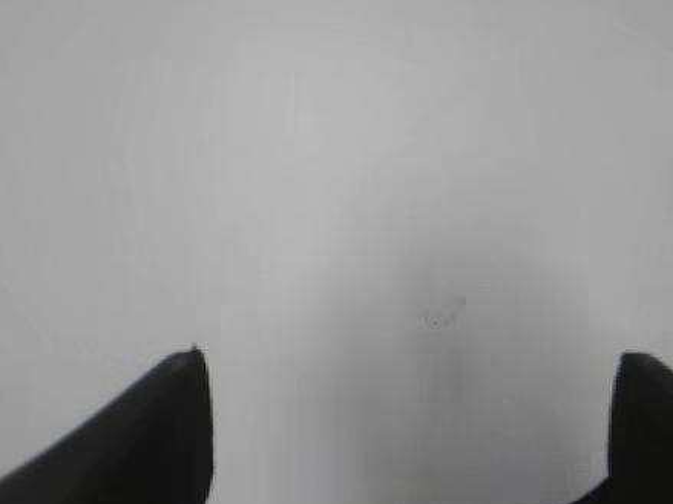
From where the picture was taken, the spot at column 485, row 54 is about 0.261 meters away.
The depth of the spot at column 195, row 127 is 0.272 meters.
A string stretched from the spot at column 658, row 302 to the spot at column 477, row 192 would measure 0.074 meters.
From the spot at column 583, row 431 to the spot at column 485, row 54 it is 0.136 meters.
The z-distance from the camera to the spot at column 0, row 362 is 0.280 meters.
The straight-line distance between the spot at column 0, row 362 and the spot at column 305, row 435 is 0.110 meters.
